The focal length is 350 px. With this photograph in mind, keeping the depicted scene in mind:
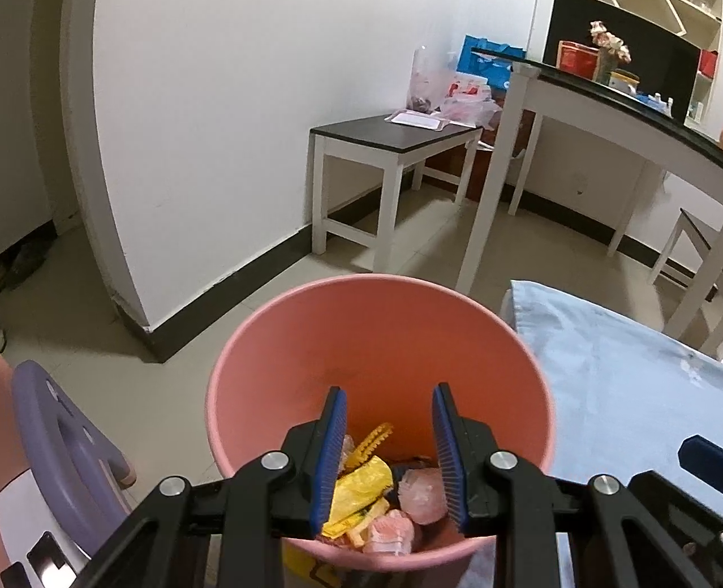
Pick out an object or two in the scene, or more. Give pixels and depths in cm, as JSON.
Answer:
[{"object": "round pink plastic bucket", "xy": [330, 329], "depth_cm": 30.5}, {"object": "crumpled yellow foil wrapper", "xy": [356, 492], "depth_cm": 28.4}]

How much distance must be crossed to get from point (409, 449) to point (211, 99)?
766 mm

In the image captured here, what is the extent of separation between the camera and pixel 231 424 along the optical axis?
196mm

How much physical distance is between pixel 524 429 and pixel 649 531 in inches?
7.18

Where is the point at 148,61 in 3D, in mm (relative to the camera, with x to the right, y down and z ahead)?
(-413, -438, 456)

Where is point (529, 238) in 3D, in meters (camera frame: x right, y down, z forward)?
(0.801, -0.273, 1.518)

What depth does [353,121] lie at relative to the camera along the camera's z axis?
1.111 metres

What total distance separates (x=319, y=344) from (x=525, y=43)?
1891 mm

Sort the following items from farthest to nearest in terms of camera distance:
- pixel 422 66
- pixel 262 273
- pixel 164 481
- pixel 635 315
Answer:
pixel 422 66
pixel 635 315
pixel 262 273
pixel 164 481

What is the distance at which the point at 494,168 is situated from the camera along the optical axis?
0.713m

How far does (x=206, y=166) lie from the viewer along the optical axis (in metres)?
0.715

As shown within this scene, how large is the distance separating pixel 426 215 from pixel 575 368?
1387 millimetres

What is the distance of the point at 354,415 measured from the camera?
367 millimetres

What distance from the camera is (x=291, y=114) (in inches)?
34.34

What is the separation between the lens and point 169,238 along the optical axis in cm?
70.7

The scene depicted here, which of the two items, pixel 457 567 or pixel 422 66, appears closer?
pixel 457 567

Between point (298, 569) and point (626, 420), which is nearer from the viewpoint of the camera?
point (626, 420)

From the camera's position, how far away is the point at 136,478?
0.549m
